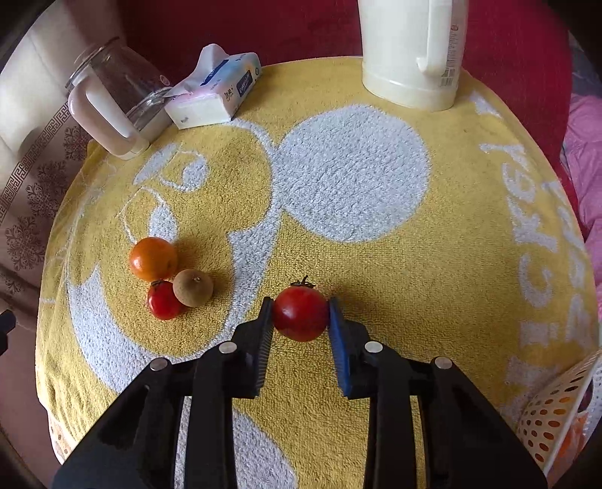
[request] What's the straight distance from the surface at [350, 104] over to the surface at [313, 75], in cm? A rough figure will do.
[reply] 10cm
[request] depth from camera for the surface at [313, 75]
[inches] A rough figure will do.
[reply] 10in
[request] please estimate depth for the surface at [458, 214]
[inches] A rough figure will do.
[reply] 6in
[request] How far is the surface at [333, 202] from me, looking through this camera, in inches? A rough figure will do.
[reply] 7in
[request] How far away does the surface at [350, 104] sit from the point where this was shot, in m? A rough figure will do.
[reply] 0.21m
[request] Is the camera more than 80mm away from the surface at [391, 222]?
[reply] Yes
